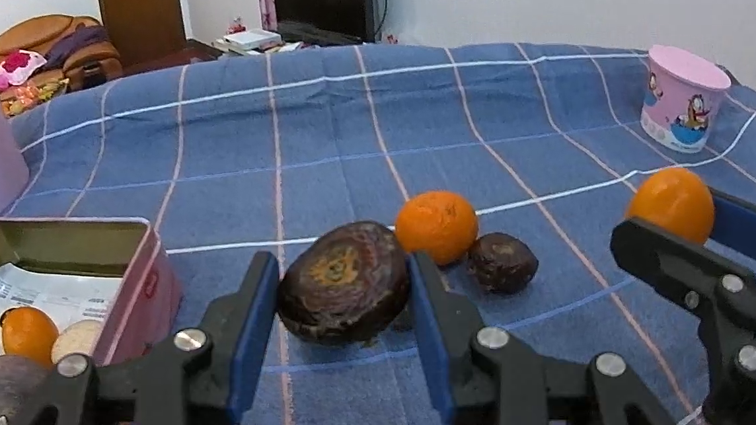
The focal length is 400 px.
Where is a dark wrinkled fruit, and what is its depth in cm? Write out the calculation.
Pixel: (343, 293)
Endpoints: (293, 334), (399, 243)
Span in pixels = sqrt((399 - 293)**2 + (334 - 243)**2) = 140 px
Actual span ~ 4.0 cm
Distance = focal length * actual span / span in pixels = 400 * 4.0 / 140 = 11.4 cm
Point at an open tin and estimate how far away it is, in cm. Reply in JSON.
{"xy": [22, 237], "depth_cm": 20.7}
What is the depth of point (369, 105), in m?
0.367
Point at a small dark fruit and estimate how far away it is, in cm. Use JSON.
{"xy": [502, 262], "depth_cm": 19.0}
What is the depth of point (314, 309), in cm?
10.4
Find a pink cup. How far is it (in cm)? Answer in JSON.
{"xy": [682, 98], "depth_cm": 28.4}
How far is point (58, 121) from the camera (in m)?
0.366
